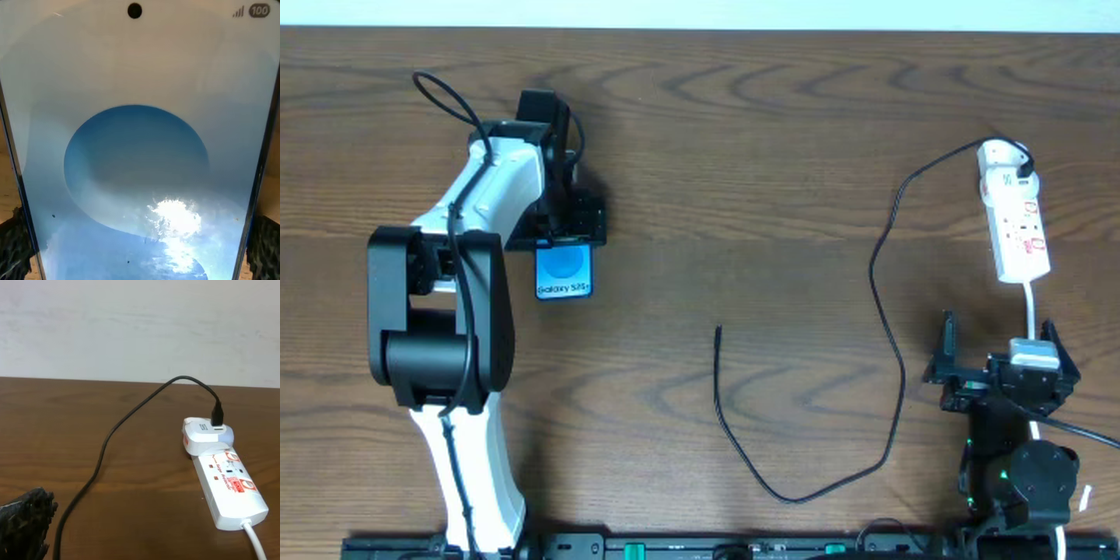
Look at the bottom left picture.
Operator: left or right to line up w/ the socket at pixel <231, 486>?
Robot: right
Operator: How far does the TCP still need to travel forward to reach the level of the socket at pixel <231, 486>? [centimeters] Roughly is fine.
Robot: 17cm
